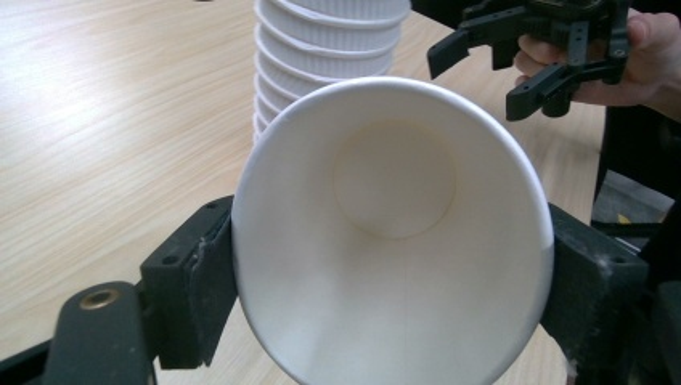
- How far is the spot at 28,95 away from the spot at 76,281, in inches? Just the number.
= 7.0
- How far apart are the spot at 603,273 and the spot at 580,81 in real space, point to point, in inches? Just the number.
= 8.5
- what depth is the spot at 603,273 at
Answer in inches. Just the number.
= 2.4
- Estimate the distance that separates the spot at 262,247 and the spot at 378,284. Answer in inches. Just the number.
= 1.4
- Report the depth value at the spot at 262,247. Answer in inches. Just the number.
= 3.5
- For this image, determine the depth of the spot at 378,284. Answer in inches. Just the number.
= 4.1
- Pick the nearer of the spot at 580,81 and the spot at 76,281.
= spot at 76,281
